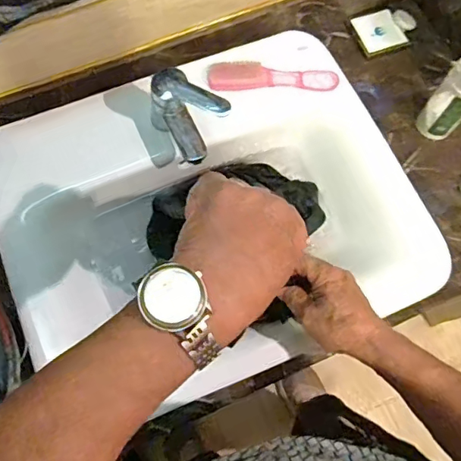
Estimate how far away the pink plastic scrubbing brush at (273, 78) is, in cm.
76.2
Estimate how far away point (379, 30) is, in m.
0.91
